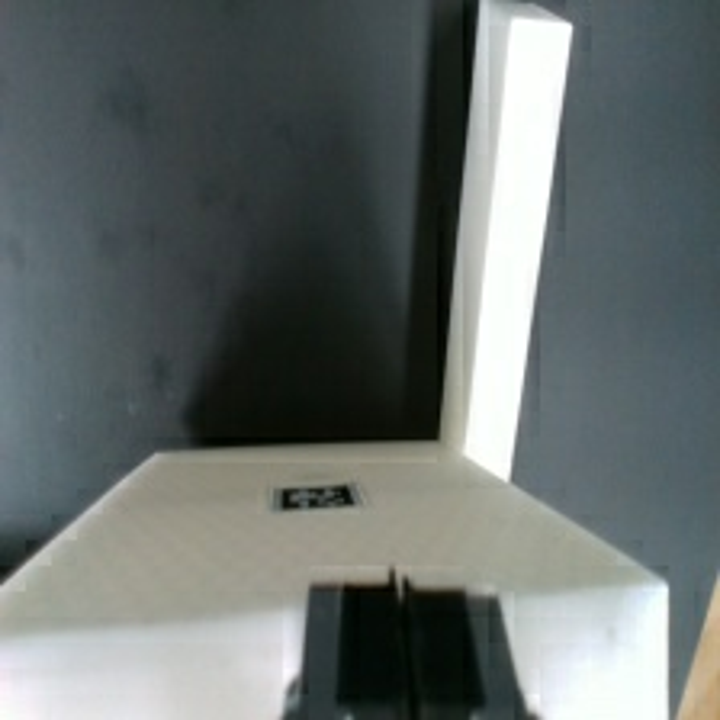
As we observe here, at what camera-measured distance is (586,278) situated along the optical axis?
0.220 meters

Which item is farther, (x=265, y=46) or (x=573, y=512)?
(x=573, y=512)

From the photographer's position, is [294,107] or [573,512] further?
[573,512]

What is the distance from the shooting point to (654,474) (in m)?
0.254

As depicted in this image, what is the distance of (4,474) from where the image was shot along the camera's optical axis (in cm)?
20.8

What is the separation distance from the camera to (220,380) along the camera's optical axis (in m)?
0.209

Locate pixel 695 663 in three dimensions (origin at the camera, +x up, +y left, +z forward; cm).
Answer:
(-10.8, -20.5, 31.5)

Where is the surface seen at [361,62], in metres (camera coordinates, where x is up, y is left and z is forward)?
(0.059, 0.001, 0.184)

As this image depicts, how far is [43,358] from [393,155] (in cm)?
14.2

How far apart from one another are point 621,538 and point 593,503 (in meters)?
0.024

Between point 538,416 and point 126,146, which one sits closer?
point 126,146

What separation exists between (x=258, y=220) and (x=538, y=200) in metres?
0.102

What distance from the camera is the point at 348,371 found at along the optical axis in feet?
0.708

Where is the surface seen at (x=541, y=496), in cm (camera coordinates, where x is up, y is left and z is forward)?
(-3.9, -8.6, 24.8)

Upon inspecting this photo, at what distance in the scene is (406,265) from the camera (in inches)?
8.13

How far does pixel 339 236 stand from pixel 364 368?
3.6 centimetres

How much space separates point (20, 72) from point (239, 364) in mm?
93

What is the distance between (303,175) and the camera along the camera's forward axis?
0.191 metres

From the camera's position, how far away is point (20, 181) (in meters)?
0.179

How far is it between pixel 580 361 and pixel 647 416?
43 millimetres

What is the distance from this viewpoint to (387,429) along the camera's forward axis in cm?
22.6
